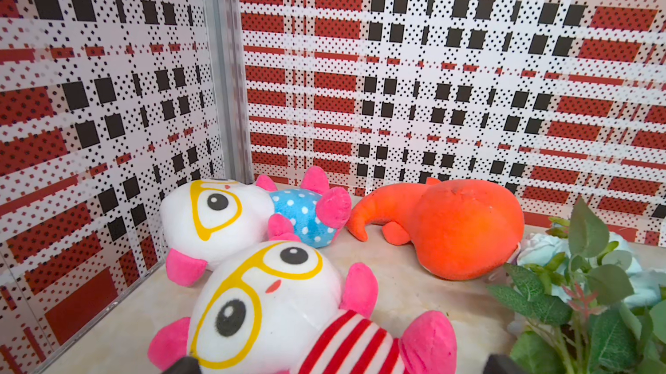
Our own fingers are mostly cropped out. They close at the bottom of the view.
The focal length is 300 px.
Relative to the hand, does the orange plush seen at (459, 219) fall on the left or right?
right
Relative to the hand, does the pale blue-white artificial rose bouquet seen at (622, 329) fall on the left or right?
right
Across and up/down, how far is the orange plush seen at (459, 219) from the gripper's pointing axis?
Move the gripper 123 millimetres right and 68 millimetres down.
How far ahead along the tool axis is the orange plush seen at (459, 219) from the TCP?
209 millimetres ahead.
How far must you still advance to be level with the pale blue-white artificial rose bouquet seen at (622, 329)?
88 millimetres more.
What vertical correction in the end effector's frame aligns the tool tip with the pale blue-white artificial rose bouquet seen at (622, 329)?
It's 84 millimetres down in the gripper's frame.
